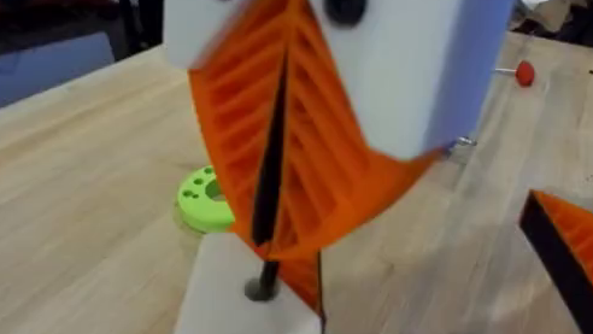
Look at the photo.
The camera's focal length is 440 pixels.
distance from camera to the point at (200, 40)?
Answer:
The depth is 144 millimeters.
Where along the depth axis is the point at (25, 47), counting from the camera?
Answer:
The point at (25, 47) sits about 1437 millimeters away.
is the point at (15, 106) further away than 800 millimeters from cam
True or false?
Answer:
False
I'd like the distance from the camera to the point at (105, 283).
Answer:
The point at (105, 283) sits about 356 millimeters away.
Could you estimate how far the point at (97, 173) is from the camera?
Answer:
476 millimeters or so.
